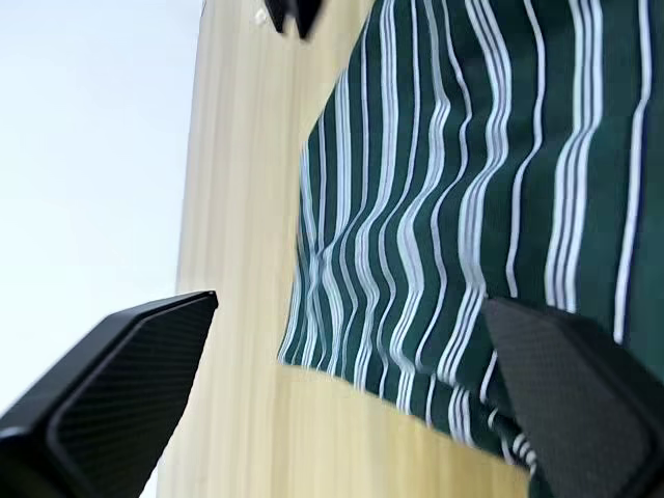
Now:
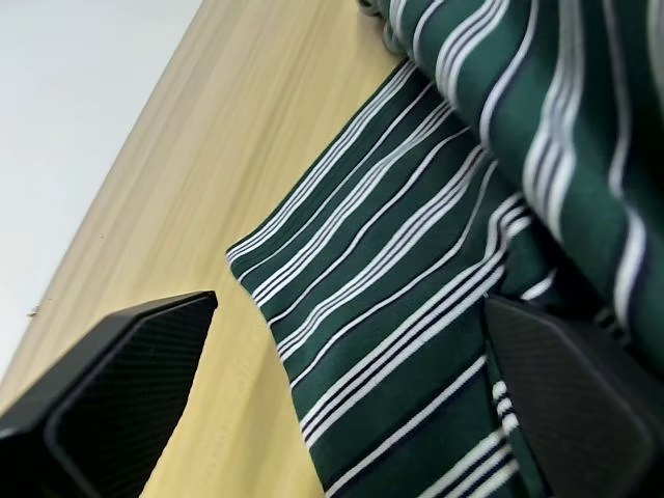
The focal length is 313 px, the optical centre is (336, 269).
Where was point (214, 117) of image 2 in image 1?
[249, 144]
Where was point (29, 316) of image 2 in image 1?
hidden
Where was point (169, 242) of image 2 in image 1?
[253, 236]
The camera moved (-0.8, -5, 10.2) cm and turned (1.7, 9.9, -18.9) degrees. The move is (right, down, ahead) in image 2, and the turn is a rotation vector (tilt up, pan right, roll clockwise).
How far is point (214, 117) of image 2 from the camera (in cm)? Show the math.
In image 1: (249, 144)
Lens distortion: small
With the camera's turn undone = (249, 144) rotated by (-1.7, -9.9, 18.9) degrees = (237, 117)
Shift in x = 237 - 214 = 23 px
Pixels from centre = 237 - 336 = -99 px
Depth = (focal length * move right - pixels from centre * move ahead) / shift = (313 * (-0.8) - (-99) * 10.2) / 23 = (-250.4 - (-1009.8)) / 23 = 759.4 / 23 = 33.0 cm
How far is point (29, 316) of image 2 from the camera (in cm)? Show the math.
In image 1: hidden, so can't triangulate
Depth: about 48.3 cm
